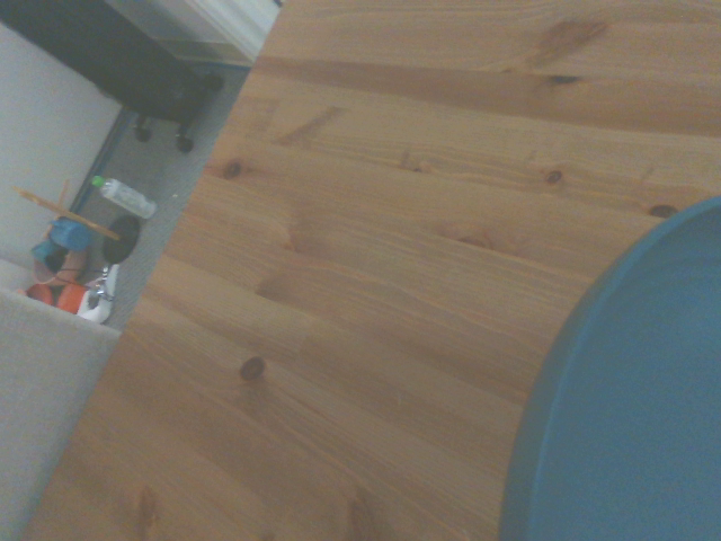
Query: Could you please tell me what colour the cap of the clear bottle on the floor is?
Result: The cap of the bottle is green.
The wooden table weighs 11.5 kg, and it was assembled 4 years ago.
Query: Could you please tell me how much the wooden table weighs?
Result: The wooden table weighs 11.5 kg.
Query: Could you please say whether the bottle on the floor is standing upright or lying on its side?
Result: The bottle appears to be lying on its side.
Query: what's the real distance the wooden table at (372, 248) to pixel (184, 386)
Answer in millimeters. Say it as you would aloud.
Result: two hundred thirteen millimetres
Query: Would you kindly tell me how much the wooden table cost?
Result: Sorry, I can't tell its price.
